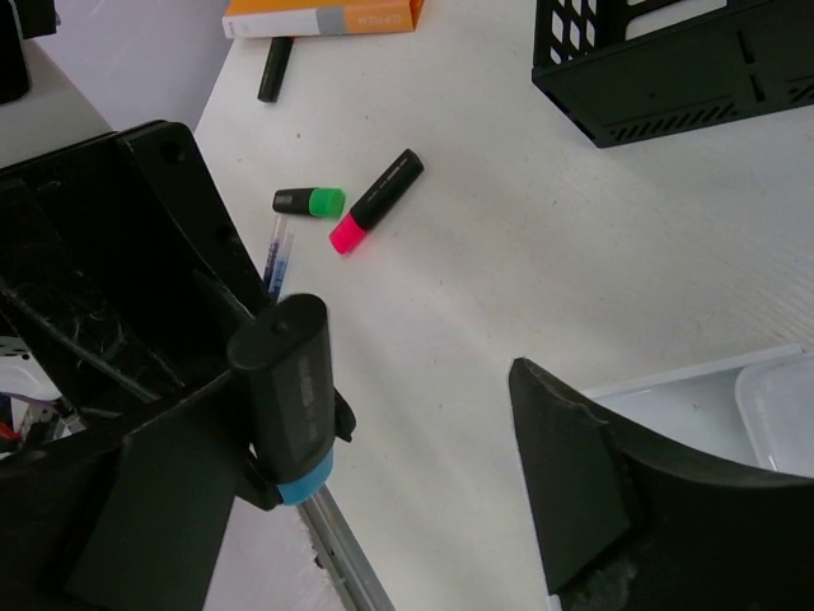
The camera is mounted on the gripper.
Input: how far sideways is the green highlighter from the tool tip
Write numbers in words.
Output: Left by seven centimetres.
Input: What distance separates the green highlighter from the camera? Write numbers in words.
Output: Forty-six centimetres.
